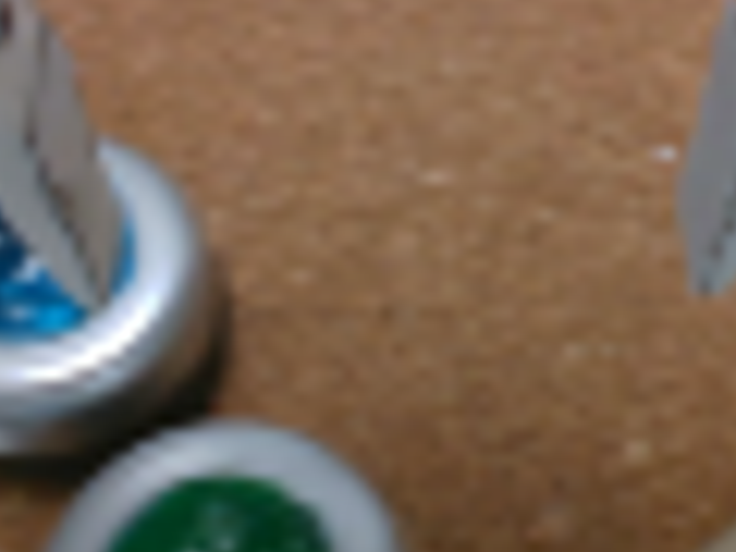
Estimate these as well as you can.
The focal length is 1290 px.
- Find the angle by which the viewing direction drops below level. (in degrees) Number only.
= 60
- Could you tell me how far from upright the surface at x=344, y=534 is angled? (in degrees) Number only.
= 71
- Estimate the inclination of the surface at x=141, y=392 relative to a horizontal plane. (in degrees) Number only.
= 75
